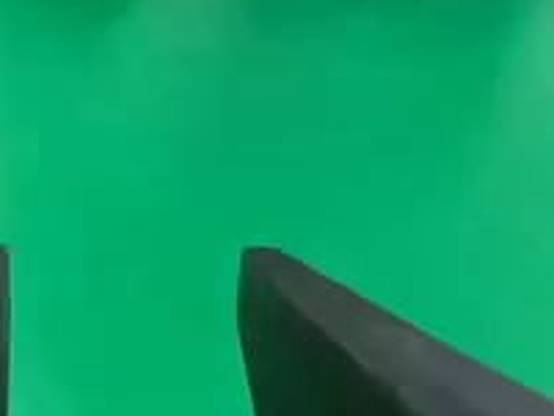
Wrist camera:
70 centimeters: is the surface at (122, 219) farther than that from the camera? Reply YES or NO.
NO.

I want to know how far the surface at (139, 387) is from the camera. Answer in cm.
34.0

Give the depth of the surface at (117, 119) relative to the camera. Answer in cm.
40.3

Report the depth difference of the surface at (414, 59) with respect to the surface at (23, 296). Answer in cm.
13.9

